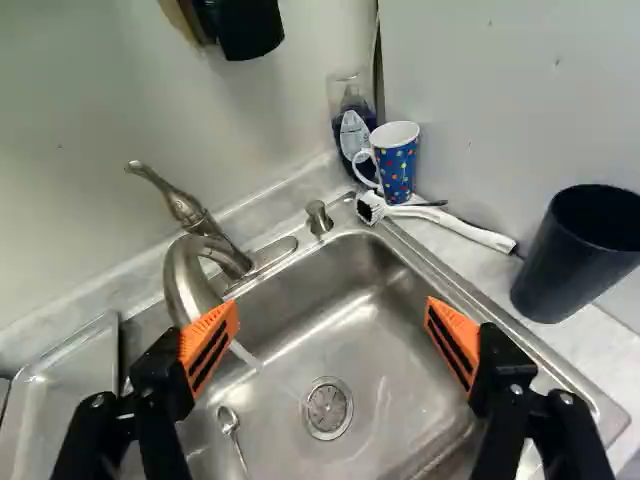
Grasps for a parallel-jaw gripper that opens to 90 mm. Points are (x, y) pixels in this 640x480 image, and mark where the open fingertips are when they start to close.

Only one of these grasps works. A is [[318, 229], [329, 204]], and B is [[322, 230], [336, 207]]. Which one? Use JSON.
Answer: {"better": "A", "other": "slips"}

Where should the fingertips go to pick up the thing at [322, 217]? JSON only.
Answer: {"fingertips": [[305, 222], [331, 212]]}

